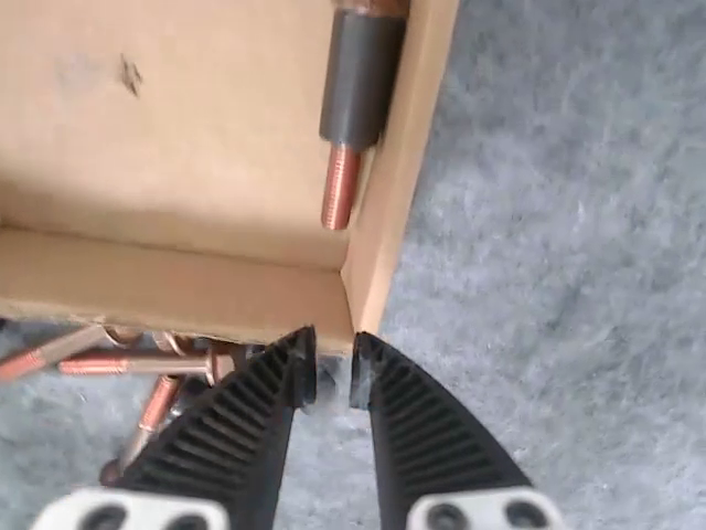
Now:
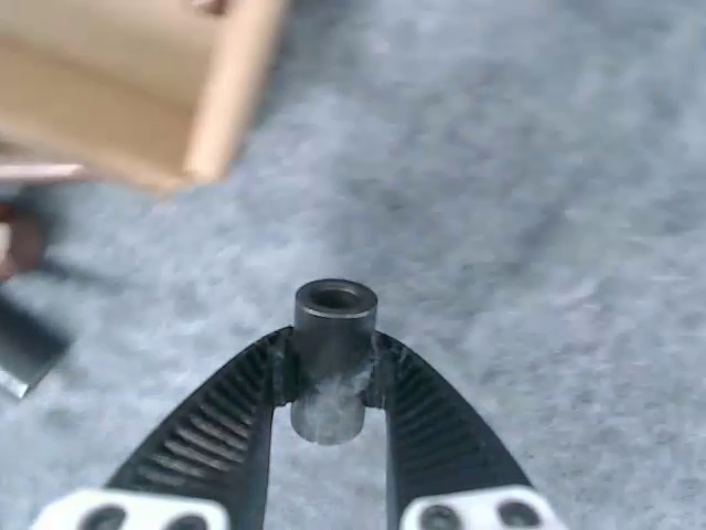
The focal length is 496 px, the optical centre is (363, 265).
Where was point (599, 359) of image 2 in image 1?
[621, 372]
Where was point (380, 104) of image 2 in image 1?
[444, 246]
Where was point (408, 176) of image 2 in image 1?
[469, 283]
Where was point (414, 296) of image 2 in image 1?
[483, 352]
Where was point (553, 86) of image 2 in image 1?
[559, 218]
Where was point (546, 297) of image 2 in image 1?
[576, 340]
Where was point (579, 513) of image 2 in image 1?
[624, 470]
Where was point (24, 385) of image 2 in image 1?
hidden
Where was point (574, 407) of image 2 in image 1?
[607, 403]
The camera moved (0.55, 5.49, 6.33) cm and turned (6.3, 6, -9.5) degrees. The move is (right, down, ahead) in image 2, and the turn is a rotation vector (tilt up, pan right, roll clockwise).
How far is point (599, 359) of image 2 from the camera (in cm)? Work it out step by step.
Match in image 1: (621, 372)
Lens distortion: small
Without the rotation = (621, 372) rotated by (-6.3, -6, 9.5) degrees = (541, 461)
Parallax in y = 461 - 359 = 102 px
Pixels from centre = 461 - 265 = 196 px
Depth = (focal length · move down - pixels from centre · move ahead) / parallax = (496 · 5.49 - 196 · 6.33) / 102 = (2723.04 - 1240.68) / 102 = 1482.36 / 102 = 14.5 cm
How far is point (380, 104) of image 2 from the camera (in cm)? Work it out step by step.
Match in image 1: (444, 246)
Lens distortion: small
Without the rotation = (444, 246) rotated by (-6.3, -6, 9.5) degrees = (389, 310)
Parallax in y = 310 - 104 = 206 px
Pixels from centre = 310 - 265 = 45 px
Depth = (focal length · move down - pixels from centre · move ahead) / parallax = (496 · 5.49 - 45 · 6.33) / 206 = (2723.04 - 284.85) / 206 = 2438.19 / 206 = 11.8 cm
